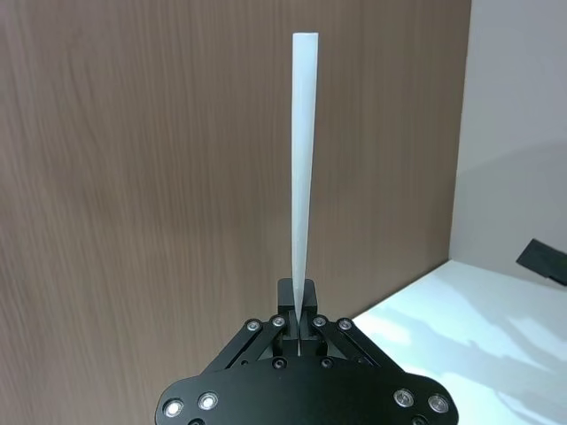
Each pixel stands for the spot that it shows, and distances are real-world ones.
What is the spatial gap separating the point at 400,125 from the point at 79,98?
0.434m

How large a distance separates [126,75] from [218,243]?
176 millimetres

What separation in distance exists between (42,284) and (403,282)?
0.564 meters

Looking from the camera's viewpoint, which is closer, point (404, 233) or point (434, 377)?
point (434, 377)

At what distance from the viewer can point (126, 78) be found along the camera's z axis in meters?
0.277

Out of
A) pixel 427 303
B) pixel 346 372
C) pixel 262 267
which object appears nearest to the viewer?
pixel 346 372

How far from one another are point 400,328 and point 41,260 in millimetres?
470

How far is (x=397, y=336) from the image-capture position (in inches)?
20.02

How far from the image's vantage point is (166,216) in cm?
32.2

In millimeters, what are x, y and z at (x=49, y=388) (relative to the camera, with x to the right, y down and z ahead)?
(-191, 142, 282)

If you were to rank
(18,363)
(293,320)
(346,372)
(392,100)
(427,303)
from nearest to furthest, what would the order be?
(346,372), (293,320), (18,363), (392,100), (427,303)

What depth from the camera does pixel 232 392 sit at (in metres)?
0.109

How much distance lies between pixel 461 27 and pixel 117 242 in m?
0.640

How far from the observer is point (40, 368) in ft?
0.904

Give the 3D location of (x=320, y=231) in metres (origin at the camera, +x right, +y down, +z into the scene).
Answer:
(0.050, 0.023, 0.466)

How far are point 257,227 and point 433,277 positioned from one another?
0.443m

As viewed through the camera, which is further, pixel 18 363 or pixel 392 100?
pixel 392 100

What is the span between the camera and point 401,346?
0.484 meters

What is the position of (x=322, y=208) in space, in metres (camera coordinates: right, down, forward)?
(0.053, -0.007, 0.461)

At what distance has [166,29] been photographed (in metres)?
0.289

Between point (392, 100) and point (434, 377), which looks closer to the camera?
point (434, 377)

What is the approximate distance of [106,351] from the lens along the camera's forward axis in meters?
0.308

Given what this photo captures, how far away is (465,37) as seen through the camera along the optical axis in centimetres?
61.2
